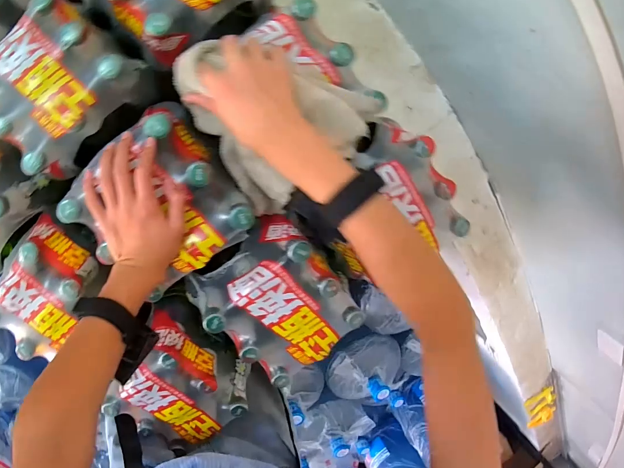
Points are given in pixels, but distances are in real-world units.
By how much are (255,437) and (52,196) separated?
480 millimetres

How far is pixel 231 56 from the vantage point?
0.286 m

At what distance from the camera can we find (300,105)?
31.7 cm

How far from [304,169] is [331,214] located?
44 millimetres

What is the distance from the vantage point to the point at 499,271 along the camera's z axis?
2.572 ft

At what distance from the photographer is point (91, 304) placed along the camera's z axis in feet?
0.889

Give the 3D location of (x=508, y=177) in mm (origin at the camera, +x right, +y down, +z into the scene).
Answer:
(416, -125, 660)

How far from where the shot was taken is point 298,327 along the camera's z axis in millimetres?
441

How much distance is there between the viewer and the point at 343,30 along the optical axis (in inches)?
21.09

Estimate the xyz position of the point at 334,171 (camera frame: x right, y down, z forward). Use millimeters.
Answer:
(19, -53, 295)

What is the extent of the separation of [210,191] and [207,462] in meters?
0.325

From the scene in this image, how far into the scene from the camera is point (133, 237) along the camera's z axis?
325 millimetres

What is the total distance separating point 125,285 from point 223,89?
0.205m

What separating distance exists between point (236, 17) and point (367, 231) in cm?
31.3

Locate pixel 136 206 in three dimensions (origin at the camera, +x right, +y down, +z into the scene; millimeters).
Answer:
(-169, -29, 315)

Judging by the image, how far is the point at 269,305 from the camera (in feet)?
1.385

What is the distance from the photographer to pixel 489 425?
215 mm
